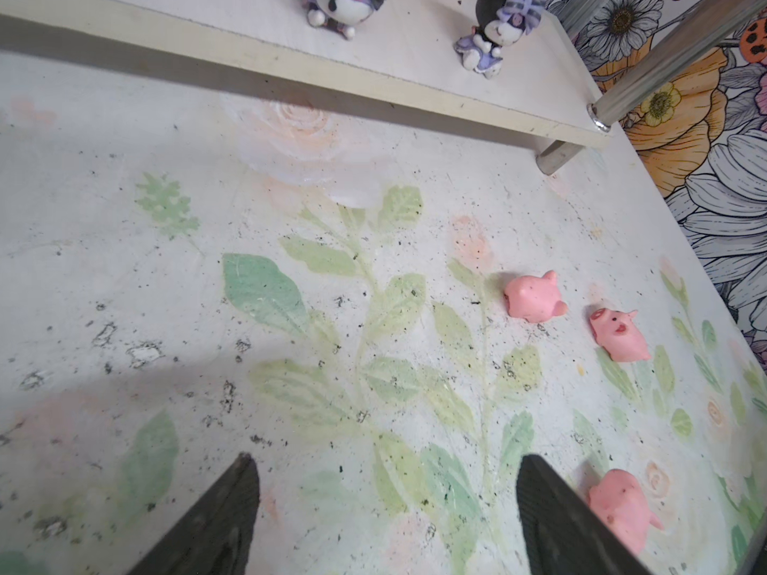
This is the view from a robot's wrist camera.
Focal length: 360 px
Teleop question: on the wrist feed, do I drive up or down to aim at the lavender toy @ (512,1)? up
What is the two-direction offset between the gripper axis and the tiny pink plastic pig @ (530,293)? right 0.100 meters, then down 0.037 meters
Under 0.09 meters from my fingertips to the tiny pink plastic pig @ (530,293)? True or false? false
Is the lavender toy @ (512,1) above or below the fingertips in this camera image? above
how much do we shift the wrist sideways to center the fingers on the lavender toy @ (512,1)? right 0.075 meters
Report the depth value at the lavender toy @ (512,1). 0.211 meters
